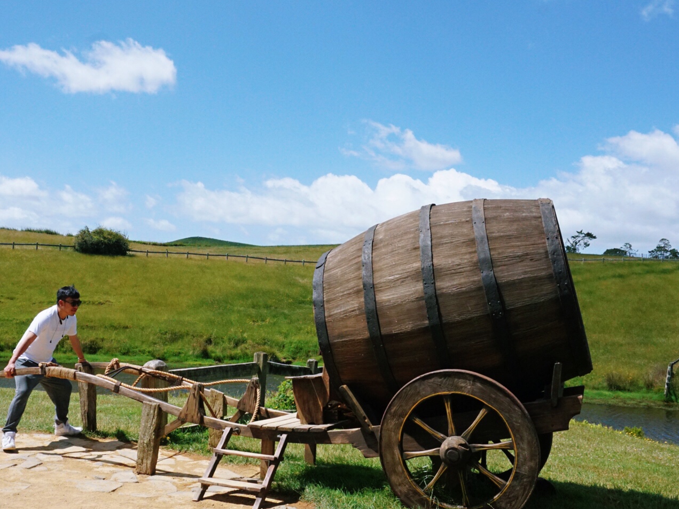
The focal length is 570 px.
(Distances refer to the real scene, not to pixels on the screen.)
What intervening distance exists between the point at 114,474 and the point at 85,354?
24691 millimetres

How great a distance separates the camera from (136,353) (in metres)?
28.8

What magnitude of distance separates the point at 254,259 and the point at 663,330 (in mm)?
35145

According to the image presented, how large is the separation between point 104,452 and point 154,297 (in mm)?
33741

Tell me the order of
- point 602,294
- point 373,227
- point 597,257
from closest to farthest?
1. point 373,227
2. point 602,294
3. point 597,257

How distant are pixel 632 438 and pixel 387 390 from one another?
10.9 meters

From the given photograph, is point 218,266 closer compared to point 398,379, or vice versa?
point 398,379

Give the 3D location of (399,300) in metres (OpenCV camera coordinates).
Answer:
(0.51, 0.39, 4.88)

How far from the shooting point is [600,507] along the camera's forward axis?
18.0 feet

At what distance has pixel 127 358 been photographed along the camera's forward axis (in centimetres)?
2785

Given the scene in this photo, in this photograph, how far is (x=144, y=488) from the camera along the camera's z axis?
5376mm

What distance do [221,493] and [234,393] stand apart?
12.0 metres

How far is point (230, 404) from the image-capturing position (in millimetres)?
6577

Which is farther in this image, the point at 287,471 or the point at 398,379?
the point at 287,471

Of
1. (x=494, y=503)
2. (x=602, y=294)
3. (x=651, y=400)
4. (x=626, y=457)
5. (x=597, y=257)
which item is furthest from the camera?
(x=597, y=257)

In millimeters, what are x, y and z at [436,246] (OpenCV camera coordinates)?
(816, -67, 4894)

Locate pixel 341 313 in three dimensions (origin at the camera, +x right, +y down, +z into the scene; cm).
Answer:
(1, 53, 520)

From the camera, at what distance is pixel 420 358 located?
485cm

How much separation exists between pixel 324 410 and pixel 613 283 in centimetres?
4225

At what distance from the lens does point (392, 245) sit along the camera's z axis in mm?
5174

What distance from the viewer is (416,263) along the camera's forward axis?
16.1 ft

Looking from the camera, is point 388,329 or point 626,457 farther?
point 626,457

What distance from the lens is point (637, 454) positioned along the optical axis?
33.3 feet
